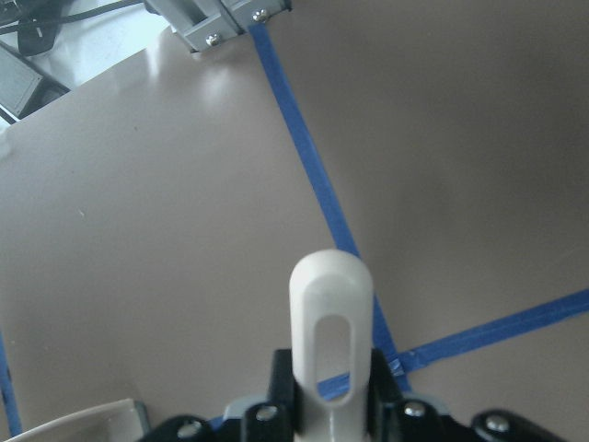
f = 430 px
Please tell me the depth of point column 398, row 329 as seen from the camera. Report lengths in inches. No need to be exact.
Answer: 9
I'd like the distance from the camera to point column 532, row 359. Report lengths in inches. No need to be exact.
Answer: 8
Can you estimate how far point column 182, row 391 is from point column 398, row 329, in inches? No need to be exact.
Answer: 5
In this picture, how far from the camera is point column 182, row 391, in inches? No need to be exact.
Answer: 10
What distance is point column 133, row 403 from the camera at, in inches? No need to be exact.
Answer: 10
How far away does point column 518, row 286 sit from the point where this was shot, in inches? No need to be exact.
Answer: 8
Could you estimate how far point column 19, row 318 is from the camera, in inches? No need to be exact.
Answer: 11
